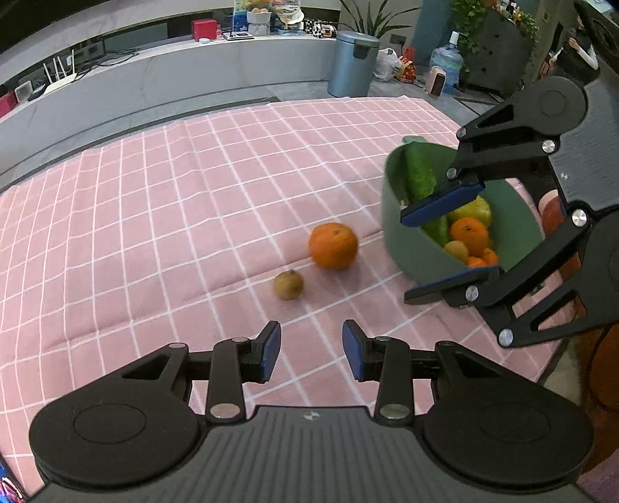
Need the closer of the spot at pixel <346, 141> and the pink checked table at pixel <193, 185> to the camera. the pink checked table at pixel <193, 185>
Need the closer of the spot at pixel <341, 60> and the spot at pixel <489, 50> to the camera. the spot at pixel <341, 60>
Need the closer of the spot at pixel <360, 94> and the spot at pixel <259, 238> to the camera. the spot at pixel <259, 238>
